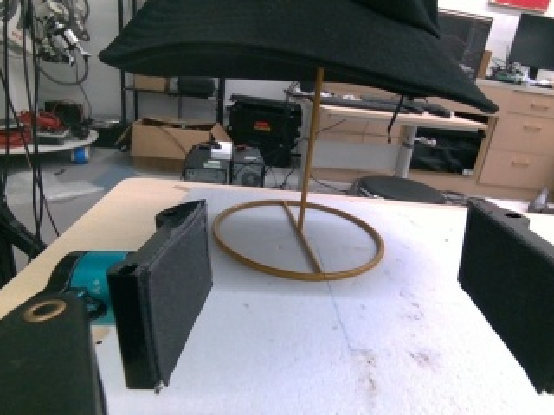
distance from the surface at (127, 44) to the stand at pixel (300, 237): 0.7 feet
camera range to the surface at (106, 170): 8.1 feet
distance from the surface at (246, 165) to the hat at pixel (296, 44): 5.2 feet
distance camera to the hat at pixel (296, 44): 0.6 feet
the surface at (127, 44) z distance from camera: 0.7 feet
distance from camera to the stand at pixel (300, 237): 1.2 feet
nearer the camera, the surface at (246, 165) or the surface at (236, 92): The surface at (246, 165)
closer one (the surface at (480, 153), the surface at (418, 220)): The surface at (418, 220)
